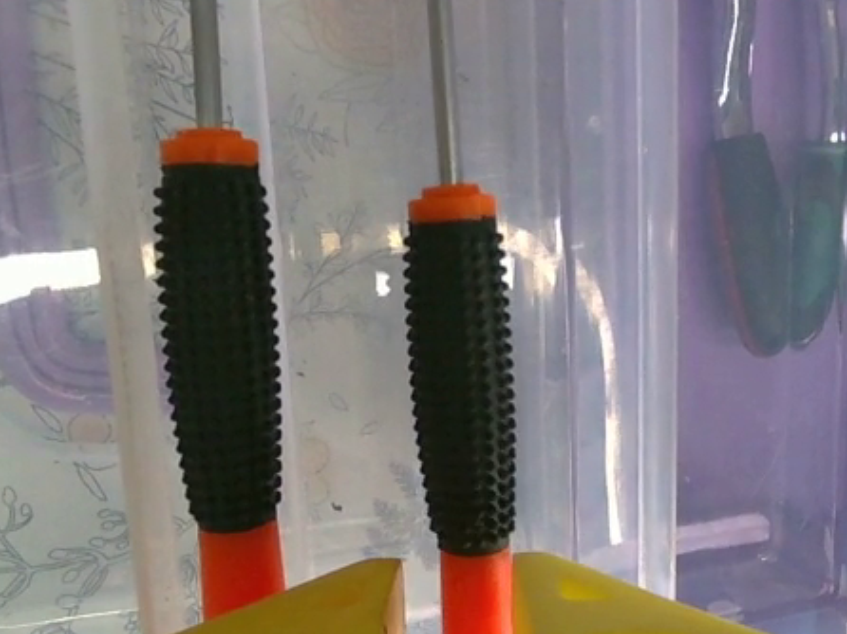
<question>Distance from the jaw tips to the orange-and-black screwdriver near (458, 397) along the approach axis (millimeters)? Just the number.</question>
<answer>8</answer>
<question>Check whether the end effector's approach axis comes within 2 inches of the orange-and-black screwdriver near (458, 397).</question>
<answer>yes</answer>
